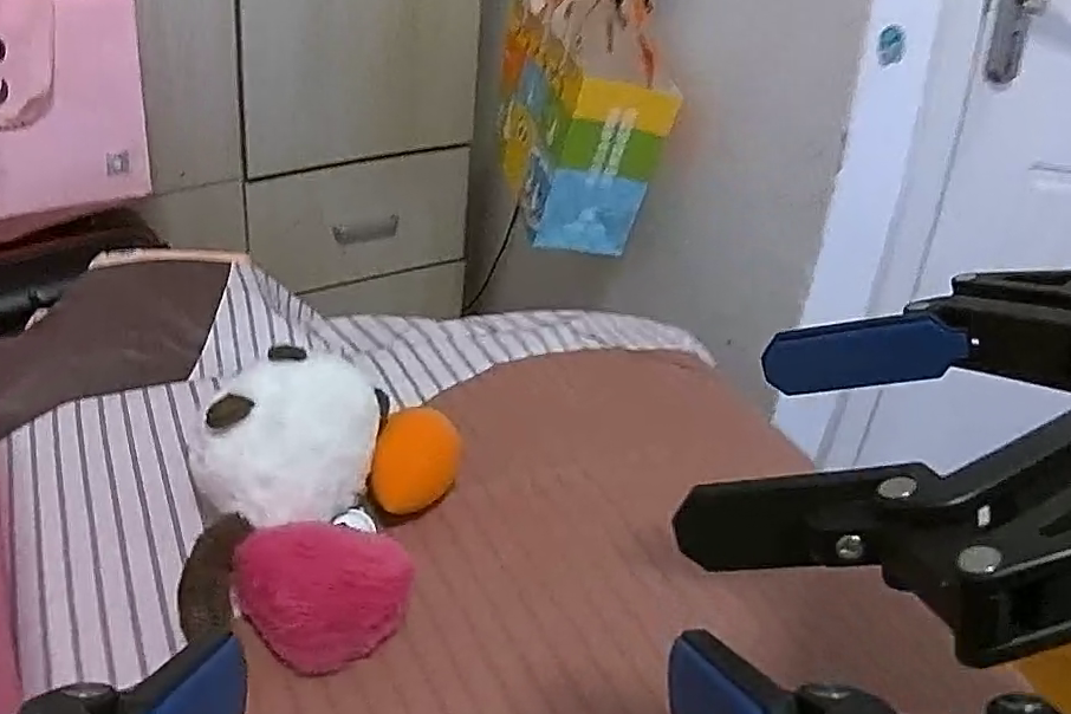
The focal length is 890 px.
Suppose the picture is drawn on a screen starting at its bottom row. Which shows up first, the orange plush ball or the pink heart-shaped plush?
the pink heart-shaped plush
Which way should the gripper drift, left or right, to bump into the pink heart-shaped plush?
left
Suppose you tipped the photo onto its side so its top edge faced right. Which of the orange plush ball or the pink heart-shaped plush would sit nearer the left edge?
the pink heart-shaped plush
